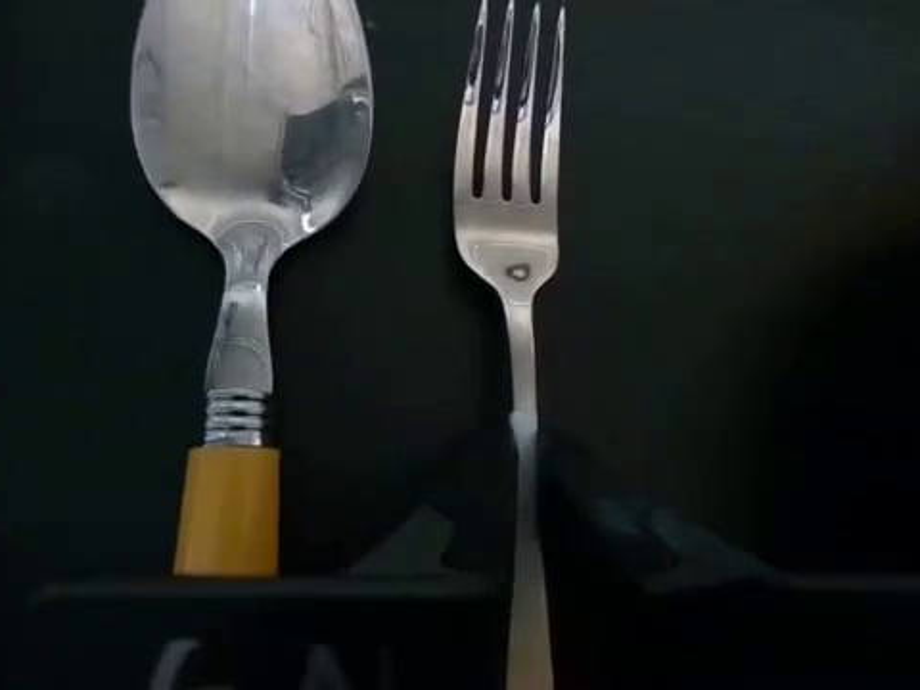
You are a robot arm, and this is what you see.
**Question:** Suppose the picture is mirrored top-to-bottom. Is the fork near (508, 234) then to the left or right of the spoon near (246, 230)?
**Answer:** right

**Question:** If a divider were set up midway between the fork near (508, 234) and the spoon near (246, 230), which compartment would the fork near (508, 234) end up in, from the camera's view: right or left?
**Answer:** right

